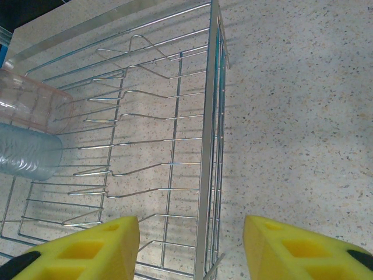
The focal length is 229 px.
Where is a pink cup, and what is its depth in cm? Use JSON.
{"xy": [35, 107], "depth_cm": 36.9}
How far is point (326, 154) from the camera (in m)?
0.229
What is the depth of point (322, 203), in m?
0.219
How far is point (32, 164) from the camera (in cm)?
35.9
